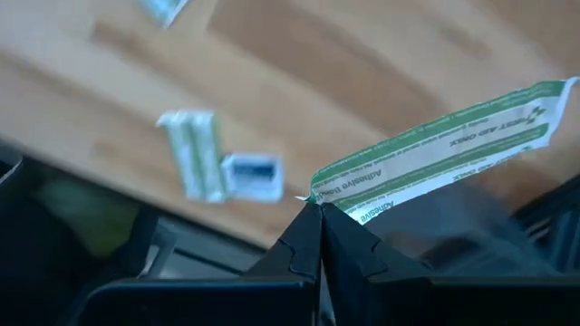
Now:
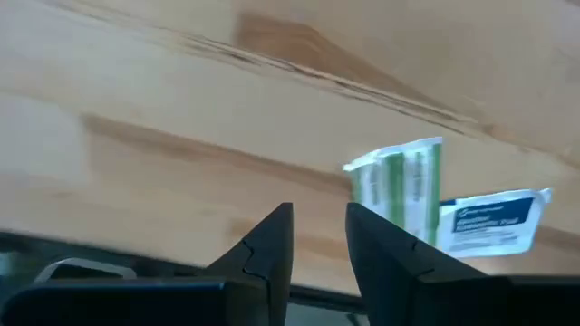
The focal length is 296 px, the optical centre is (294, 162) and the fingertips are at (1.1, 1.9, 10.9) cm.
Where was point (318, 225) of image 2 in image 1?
[150, 156]
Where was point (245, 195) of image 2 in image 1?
[105, 126]
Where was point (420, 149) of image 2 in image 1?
[202, 121]
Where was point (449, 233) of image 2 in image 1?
[231, 178]
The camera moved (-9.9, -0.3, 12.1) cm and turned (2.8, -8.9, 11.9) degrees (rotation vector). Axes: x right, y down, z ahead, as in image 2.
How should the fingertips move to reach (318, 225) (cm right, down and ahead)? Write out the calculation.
Match in image 1: (150, 156)
Lens distortion: small
Corrected for the turn = (150, 156) rotated by (-2.8, 8.9, -11.9) degrees = (206, 194)
Shift in x = 206 - 318 = -112 px
Pixels from centre = 206 - 294 = -88 px
Depth = (focal length * move right - pixels from centre * move ahead) / shift = (296 * (-9.9) - (-88) * 12.1) / (-112) = (-2930.4 - (-1064.8)) / (-112) = -1865.6 / (-112) = 16.7 cm
Right of the camera = (x - centre x) * depth / focal length = (318 - 294) * 16.7 / 296 = 1.4 cm
Down from the camera = (y - centre y) * depth / focal length = (225 - 162) * 16.7 / 296 = 3.6 cm
From the fingertips = (right, down, depth) - fingertips = (1.4, 3.6, 16.7) - (1.1, 1.9, 10.9) = (0.3, 1.7, 5.8) cm
Between the fingers? no
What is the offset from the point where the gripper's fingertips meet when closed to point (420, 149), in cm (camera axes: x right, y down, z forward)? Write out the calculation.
Match in image 1: (202, 121)
Lens distortion: small
Corrected for the turn = (202, 121) rotated by (-2.8, 8.9, -11.9) degrees = (246, 151)
Shift in x = 246 - 420 = -174 px
Pixels from centre = 246 - 294 = -48 px
Depth = (focal length * move right - pixels from centre * move ahead) / shift = (296 * (-9.9) - (-48) * 12.1) / (-174) = (-2930.4 - (-580.8)) / (-174) = -2349.6 / (-174) = 13.5 cm
Right of the camera = (x - centre x) * depth / focal length = (420 - 294) * 13.5 / 296 = 5.7 cm
Down from the camera = (y - centre y) * depth / focal length = (149 - 162) * 13.5 / 296 = -0.6 cm
From the fingertips = (right, down, depth) - fingertips = (5.7, -0.6, 13.5) - (1.1, 1.9, 10.9) = (4.6, -2.5, 2.6) cm
Between the fingers? no
